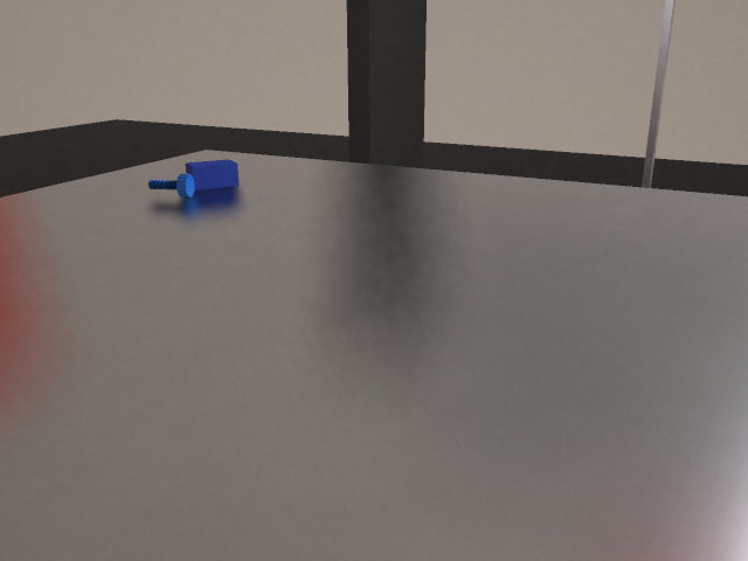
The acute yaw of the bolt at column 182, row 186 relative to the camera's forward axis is 82°.
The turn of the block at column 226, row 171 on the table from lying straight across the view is 30°.
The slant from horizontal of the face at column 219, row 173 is 90°.
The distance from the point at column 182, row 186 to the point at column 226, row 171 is 7.8 cm.
